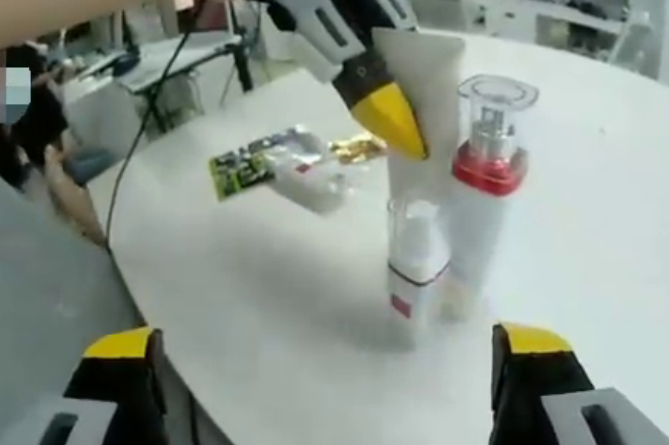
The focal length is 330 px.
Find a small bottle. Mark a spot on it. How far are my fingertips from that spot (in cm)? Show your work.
Where the fingertips would meet: pixel (353, 322), depth: about 12.8 cm
Small bottle: pixel (416, 241), depth: about 15.2 cm
Forward = object depth - fingertip depth = 15.2 - 12.8 = 2.4 cm
Right of the fingertips: about 3.2 cm
Down from the fingertips: about -3.0 cm
Distance = sqrt(forward^2 + right^2 + down^2) = sqrt(2.4^2 + 3.2^2 + (-3.0)^2) = 5.0 cm
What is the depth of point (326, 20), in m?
0.160
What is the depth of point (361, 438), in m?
0.161
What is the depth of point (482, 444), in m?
0.139
